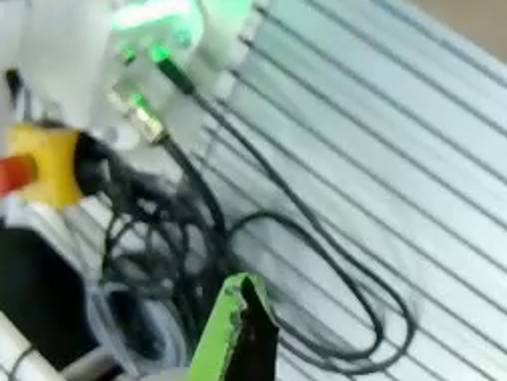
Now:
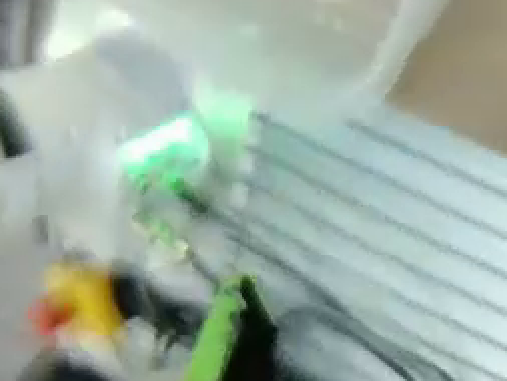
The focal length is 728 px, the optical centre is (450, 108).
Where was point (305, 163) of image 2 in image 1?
[294, 69]
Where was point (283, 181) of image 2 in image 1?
[271, 77]
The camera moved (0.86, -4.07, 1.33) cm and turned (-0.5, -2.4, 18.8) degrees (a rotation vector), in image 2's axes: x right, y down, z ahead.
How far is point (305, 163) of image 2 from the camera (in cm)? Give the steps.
In image 1: (294, 69)
Lens distortion: small
With the camera's turn undone = (294, 69) rotated by (0.5, 2.4, -18.8) degrees = (320, 110)
Parallax in y = 110 - 163 = -53 px
Pixels from centre = 110 - 108 = 2 px
Depth = (focal length × move down - pixels from centre × move ahead) / parallax = (728 × (-4.07) - 2 × 1.33) / (-53) = (-2962.96 - 2.66) / (-53) = -2965.62 / (-53) = 56.0 cm
